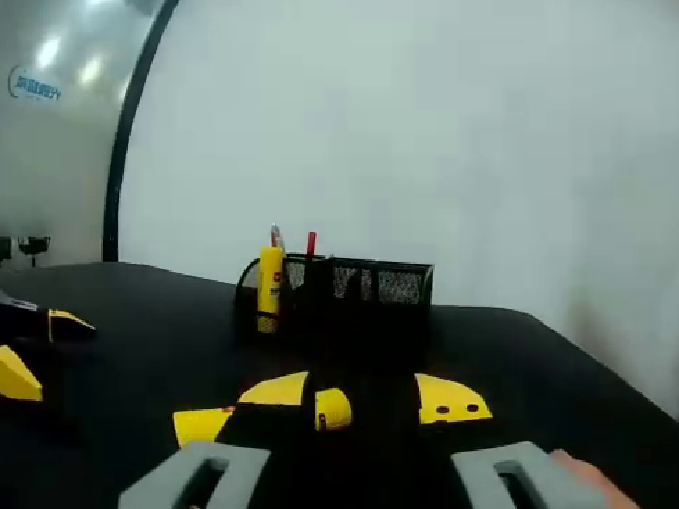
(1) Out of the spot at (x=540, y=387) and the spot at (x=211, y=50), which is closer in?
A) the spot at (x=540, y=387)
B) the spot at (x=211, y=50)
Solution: A)
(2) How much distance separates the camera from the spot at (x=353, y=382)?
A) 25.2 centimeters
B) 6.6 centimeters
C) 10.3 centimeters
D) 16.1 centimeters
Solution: A)
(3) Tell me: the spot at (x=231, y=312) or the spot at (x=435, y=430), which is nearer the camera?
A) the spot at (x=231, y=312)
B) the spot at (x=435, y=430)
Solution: B)
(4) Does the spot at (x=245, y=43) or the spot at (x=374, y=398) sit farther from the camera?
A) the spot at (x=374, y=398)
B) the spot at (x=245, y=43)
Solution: B)
